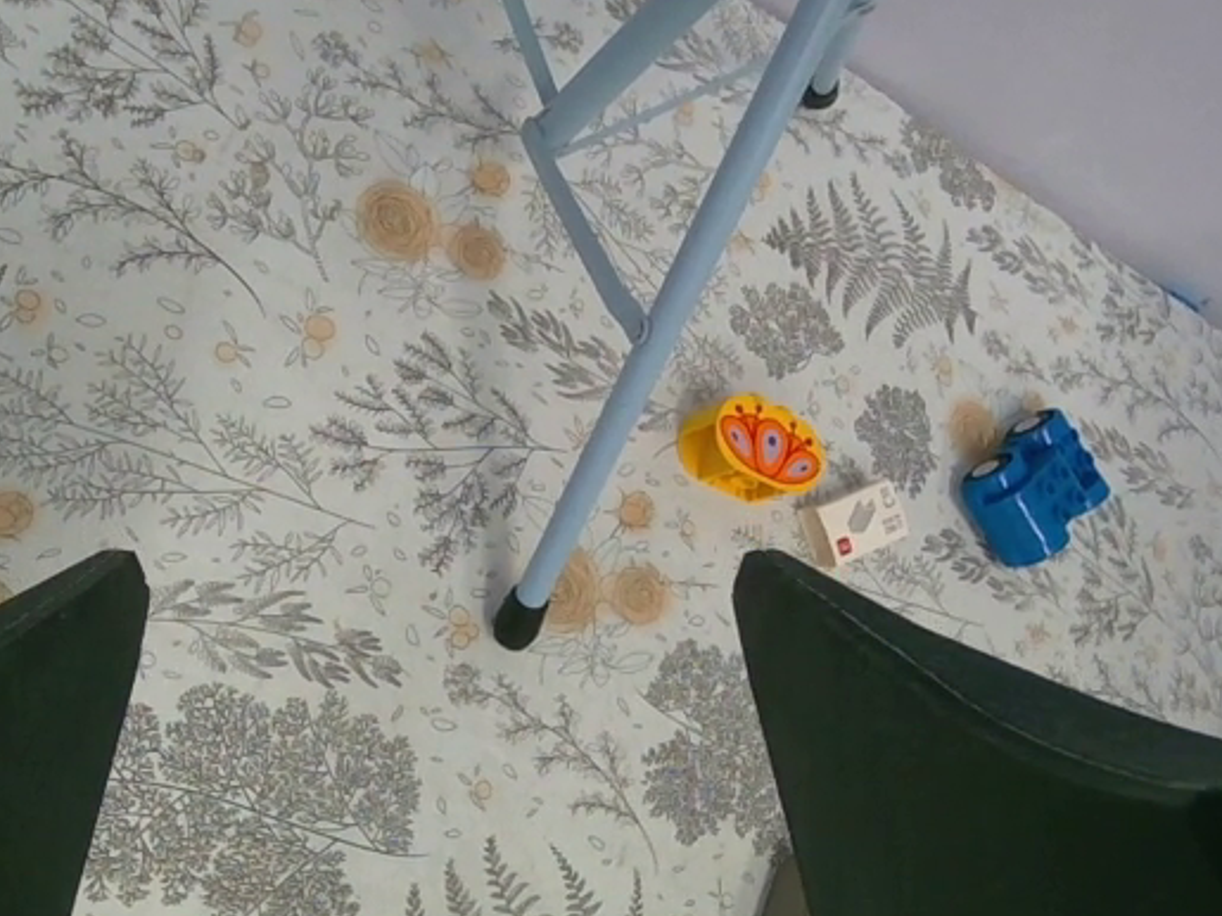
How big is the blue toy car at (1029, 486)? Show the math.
Real size ≈ 6.2 cm
Opposite edges: (1003, 445), (1067, 545)
Size in the image = √((1067 − 1003)² + (545 − 445)²) = 119 px
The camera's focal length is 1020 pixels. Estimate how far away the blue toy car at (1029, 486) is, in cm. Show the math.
Depth = focal length × real size ÷ size in the image = 1020 × 6.2 ÷ 119 = 53.1 cm
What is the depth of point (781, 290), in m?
0.552
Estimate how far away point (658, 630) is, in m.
0.476
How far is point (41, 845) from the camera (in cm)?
11.0
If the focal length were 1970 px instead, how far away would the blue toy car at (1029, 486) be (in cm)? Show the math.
Depth = focal length × real size ÷ size in the image = 1970 × 6.2 ÷ 119 = 102.6 cm
